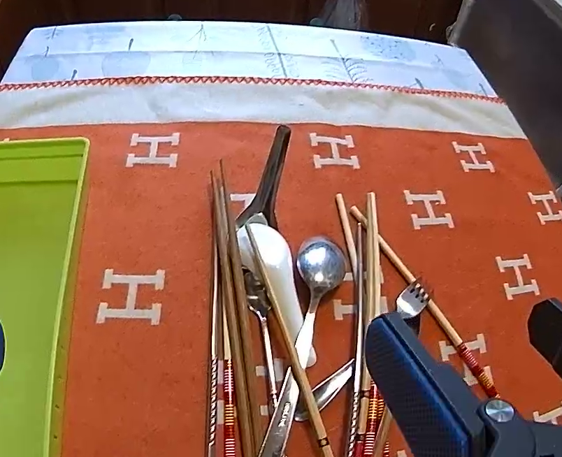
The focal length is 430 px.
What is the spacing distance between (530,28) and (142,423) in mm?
988

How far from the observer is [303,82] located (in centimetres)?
47.1

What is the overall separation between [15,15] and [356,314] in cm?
83.8

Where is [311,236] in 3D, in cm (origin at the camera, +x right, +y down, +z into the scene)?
(2.5, 0.7, 35.6)

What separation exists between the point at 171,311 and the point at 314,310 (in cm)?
10.3

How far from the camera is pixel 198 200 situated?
14.07 inches

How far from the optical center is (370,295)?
1.066 feet

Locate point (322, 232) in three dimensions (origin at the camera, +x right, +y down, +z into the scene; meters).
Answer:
(0.035, 0.003, 0.360)

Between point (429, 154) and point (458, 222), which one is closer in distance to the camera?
point (458, 222)

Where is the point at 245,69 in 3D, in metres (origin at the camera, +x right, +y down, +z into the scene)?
(-0.037, -0.185, 0.478)

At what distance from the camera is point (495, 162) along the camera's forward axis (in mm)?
455

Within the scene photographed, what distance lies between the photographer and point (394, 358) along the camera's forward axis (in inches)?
4.06

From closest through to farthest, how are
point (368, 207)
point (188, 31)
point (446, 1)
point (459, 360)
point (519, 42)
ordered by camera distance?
point (459, 360)
point (368, 207)
point (188, 31)
point (519, 42)
point (446, 1)

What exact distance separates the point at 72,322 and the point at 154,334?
0.061 metres

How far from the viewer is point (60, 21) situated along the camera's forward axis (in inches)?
34.27

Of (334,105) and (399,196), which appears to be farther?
(334,105)

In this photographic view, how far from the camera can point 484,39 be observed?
3.023 feet

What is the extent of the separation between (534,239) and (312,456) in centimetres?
31.3

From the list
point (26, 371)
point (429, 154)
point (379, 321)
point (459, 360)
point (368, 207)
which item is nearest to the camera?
point (379, 321)

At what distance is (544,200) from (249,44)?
41.3 cm

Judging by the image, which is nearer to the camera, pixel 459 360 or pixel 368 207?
pixel 459 360

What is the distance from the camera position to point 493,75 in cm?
91.3

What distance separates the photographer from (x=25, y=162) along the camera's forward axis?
317 mm
